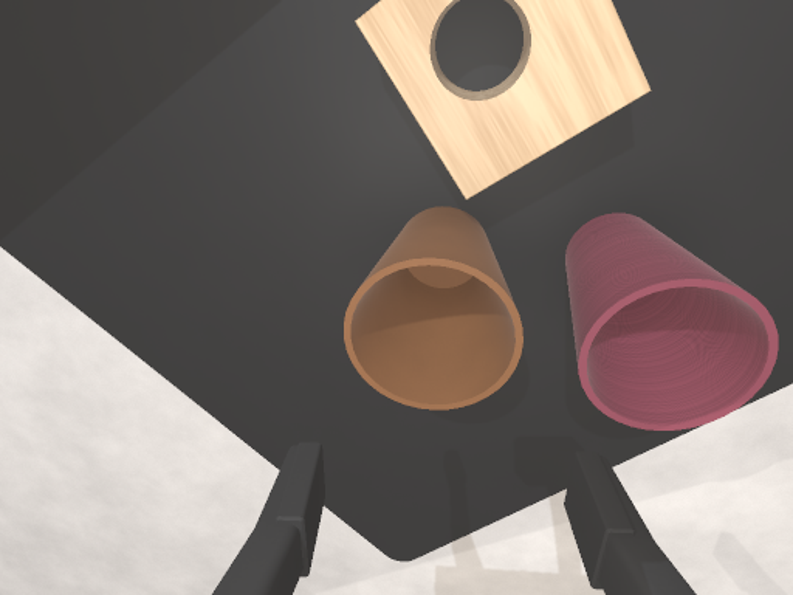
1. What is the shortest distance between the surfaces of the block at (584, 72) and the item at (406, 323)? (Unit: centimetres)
1.2
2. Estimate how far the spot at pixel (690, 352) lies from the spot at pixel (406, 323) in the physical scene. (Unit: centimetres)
13.0
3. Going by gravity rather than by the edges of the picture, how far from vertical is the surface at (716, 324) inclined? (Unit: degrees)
6
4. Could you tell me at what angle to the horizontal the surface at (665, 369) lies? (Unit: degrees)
84
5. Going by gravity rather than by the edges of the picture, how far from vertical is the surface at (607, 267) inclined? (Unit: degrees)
6
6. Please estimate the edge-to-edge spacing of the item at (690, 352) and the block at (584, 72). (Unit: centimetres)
4.9
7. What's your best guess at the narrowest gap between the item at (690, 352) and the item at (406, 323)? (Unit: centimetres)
2.1
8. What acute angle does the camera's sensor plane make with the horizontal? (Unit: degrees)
29
